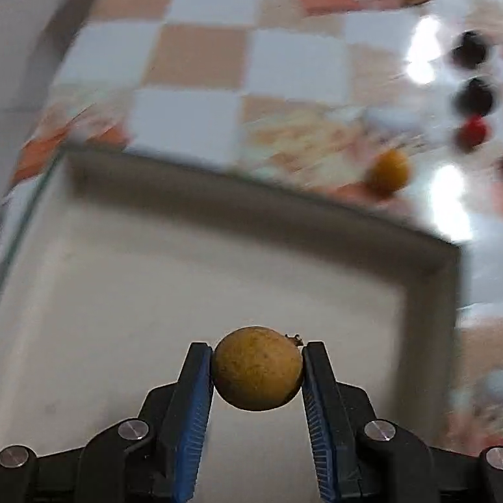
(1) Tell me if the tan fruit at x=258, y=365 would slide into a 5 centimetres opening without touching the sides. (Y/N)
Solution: Y.
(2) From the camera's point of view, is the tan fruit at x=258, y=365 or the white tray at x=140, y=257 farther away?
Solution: The white tray.
